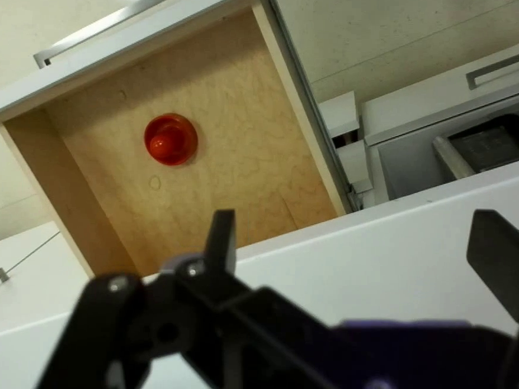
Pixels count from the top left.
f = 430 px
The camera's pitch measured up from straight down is 24 degrees.
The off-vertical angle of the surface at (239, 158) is 87 degrees.
